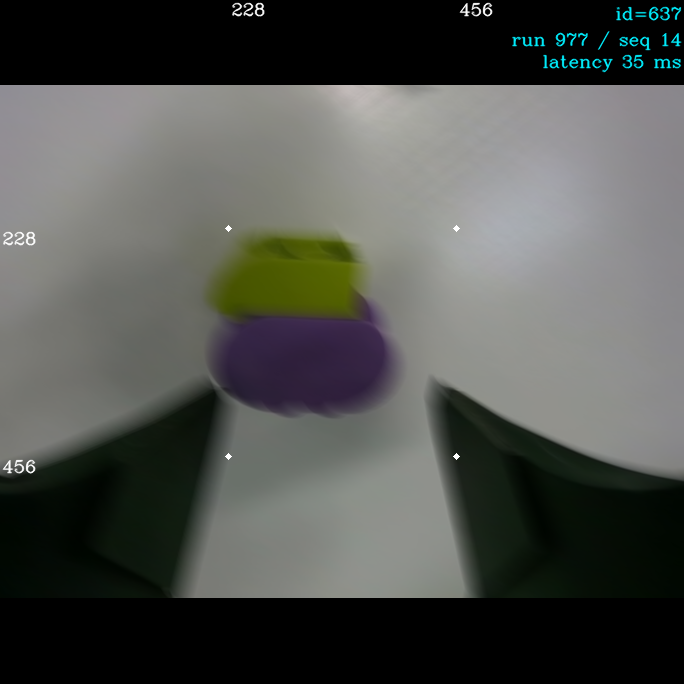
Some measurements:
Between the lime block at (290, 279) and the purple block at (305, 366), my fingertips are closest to the purple block.
